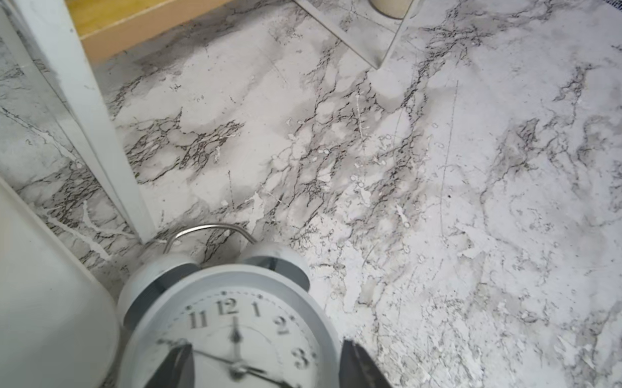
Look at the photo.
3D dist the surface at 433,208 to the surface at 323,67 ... 15.9 centimetres
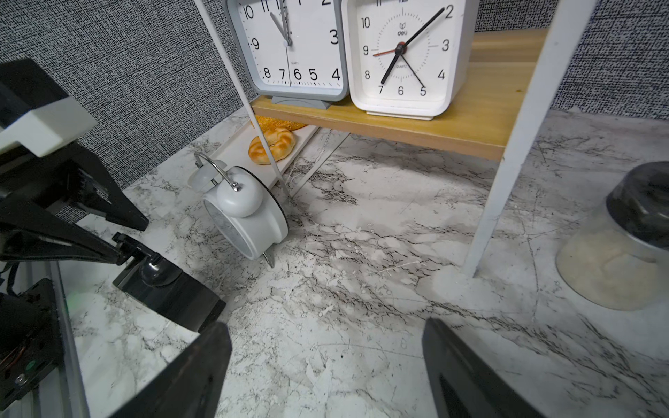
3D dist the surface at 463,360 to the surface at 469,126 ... 15.6 centimetres
